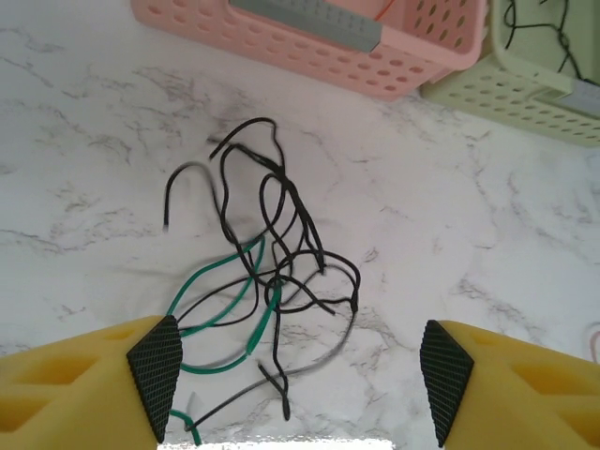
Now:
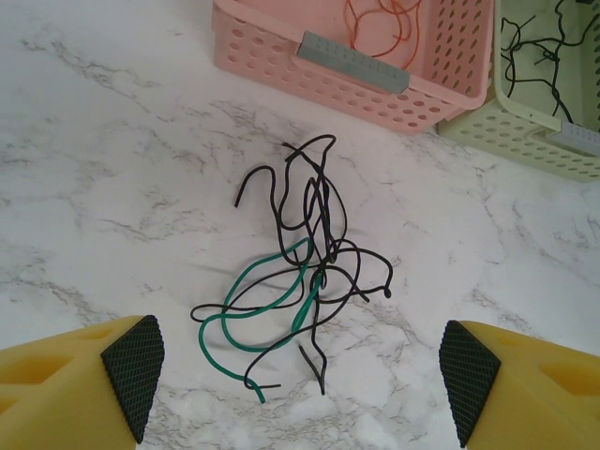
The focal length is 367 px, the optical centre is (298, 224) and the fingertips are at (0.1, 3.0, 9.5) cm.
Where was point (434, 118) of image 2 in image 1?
[417, 80]
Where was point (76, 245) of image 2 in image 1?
out of view
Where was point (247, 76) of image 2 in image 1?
[178, 32]
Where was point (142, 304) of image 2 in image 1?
[62, 330]
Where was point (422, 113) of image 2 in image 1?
[401, 75]
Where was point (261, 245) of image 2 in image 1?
[207, 247]
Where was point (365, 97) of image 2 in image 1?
[328, 55]
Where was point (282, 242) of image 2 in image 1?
[232, 244]
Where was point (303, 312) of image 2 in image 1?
[261, 325]
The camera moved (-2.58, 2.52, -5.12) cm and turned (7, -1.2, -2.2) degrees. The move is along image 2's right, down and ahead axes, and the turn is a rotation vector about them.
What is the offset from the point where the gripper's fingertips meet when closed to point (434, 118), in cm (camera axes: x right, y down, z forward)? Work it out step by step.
Same point in image 1: (417, 80)
Lens distortion: small
With the camera's turn undone = (417, 80) rotated by (-7, 1.2, 2.2) degrees = (425, 133)
Parallax in y = 133 - 118 = 15 px
Pixels from centre = 133 - 224 = -91 px
Depth = (focal length · move down - pixels from centre · move ahead) / parallax = (367 · 2.52 - (-91) · (-5.12)) / 15 = (924.84 - 465.92) / 15 = 458.92 / 15 = 30.6 cm
Right of the camera = (x - centre x) · depth / focal length = (434 - 298) · 30.6 / 367 = 11.3 cm
Down from the camera = (y - centre y) · depth / focal length = (118 - 224) · 30.6 / 367 = -8.8 cm
From the fingertips = (right, down, depth) - fingertips = (11.3, -8.8, 30.6) - (0.1, 3.0, 9.5) = (11.2, -11.8, 21.1) cm
Is that point where the fingertips would close? no
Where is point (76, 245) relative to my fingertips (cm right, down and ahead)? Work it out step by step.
Same point in image 1: out of view, so can't triangulate
Estimated depth ≈ 24.9 cm
Right of the camera = (x - centre x) · depth / focal length = (76 - 298) · 24.9 / 367 = -15.1 cm
Down from the camera = (y - centre y) · depth / focal length = (245 - 224) · 24.9 / 367 = 1.4 cm
From the fingertips = (right, down, depth) - fingertips = (-15.1, 1.4, 24.9) - (0.1, 3.0, 9.5) = (-15.2, -1.6, 15.4) cm
Is that point where the fingertips would close? no
